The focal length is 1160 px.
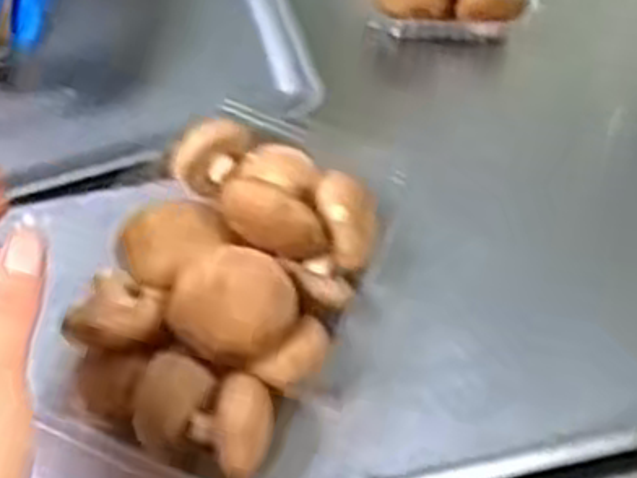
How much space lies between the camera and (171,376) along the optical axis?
490 mm

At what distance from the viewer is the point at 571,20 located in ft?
3.761

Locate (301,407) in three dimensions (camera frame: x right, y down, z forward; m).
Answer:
(-0.007, 0.074, 0.518)

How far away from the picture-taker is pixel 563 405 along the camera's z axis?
526 millimetres

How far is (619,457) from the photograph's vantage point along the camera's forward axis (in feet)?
1.690

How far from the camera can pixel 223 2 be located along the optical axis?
68.8cm

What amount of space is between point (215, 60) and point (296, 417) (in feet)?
0.813

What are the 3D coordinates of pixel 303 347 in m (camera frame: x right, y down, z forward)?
(-0.006, 0.046, 0.502)

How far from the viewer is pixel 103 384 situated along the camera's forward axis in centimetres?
49.3

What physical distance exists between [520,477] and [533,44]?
702 millimetres

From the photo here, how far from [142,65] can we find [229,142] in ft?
0.591

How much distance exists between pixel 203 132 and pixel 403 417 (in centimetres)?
15.6

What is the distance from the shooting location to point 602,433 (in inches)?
20.41

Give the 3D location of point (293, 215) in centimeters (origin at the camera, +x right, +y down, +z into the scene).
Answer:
(-1.0, -1.0, 49.1)

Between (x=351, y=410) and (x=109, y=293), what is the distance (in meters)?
0.119

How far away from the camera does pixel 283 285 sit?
0.490 meters

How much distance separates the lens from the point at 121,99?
0.684m
